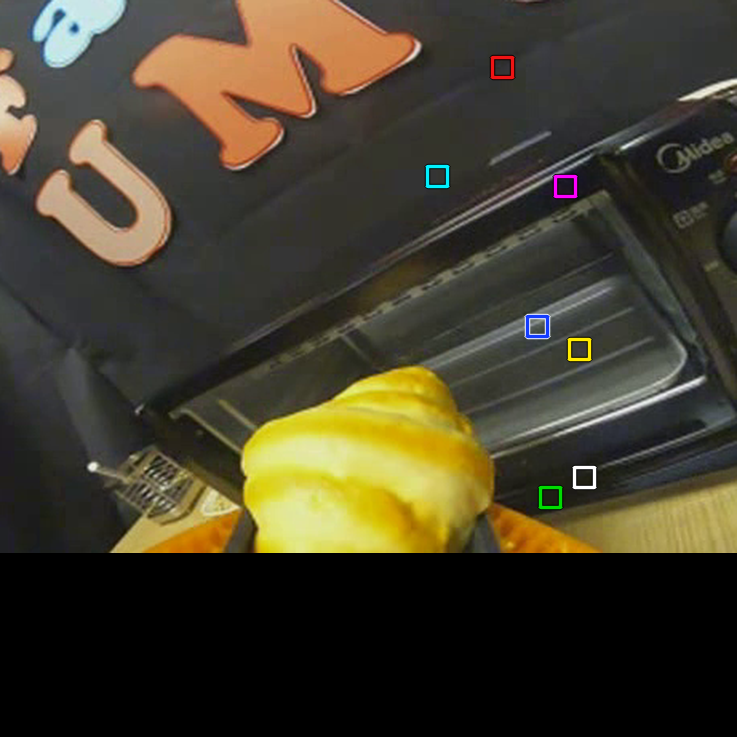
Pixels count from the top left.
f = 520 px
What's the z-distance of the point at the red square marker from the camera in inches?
23.7

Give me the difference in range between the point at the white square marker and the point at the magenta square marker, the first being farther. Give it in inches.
1.8

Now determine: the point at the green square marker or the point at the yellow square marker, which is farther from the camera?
point at the yellow square marker

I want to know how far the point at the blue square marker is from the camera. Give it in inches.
12.7

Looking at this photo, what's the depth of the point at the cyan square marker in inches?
26.9

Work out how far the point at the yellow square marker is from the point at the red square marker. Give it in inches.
19.4

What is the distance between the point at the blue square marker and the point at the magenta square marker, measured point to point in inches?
6.8

